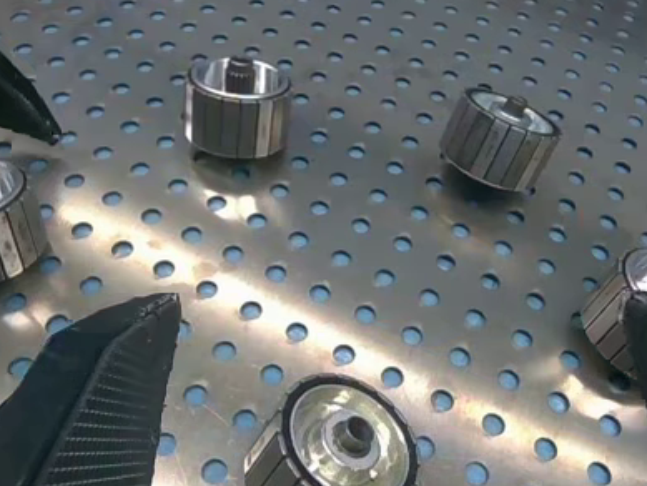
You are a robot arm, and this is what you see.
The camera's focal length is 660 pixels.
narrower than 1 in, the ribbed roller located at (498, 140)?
no
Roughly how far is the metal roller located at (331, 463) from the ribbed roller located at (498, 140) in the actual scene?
5.4 in
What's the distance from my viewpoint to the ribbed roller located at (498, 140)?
9.4 in
